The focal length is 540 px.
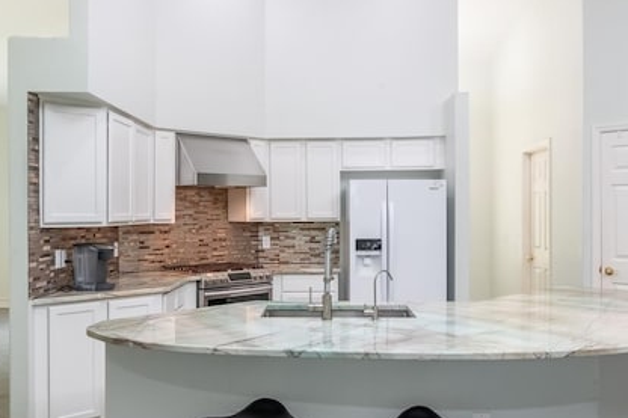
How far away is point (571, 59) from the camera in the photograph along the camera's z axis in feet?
16.0

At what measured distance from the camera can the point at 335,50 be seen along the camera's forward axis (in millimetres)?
5409

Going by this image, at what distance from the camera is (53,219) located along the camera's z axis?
3538mm

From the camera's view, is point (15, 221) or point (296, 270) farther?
point (296, 270)

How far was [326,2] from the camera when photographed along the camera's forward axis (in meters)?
5.41

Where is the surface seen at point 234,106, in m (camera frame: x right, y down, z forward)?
(-0.77, -1.00, 5.16)

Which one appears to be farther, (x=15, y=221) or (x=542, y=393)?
(x=15, y=221)

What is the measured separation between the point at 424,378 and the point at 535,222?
471cm

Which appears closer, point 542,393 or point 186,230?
point 542,393

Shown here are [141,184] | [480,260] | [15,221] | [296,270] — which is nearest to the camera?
[15,221]

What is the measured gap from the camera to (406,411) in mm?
2203

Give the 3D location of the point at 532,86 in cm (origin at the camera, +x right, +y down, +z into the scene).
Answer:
(244, -138, 604)

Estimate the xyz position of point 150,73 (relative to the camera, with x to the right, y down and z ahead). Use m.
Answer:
(-1.38, -1.15, 4.48)

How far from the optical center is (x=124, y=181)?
4.05m

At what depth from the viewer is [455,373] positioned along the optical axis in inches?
95.8

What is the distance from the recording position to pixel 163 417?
2515 mm

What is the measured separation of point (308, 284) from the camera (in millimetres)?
5125

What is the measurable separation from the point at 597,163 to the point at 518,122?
6.79 ft

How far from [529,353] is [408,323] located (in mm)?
606

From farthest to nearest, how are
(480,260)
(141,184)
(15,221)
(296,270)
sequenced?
1. (480,260)
2. (296,270)
3. (141,184)
4. (15,221)

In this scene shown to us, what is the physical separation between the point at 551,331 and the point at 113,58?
3.25 meters

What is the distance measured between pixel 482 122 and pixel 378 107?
3.20 meters

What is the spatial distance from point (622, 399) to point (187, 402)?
2.06 m
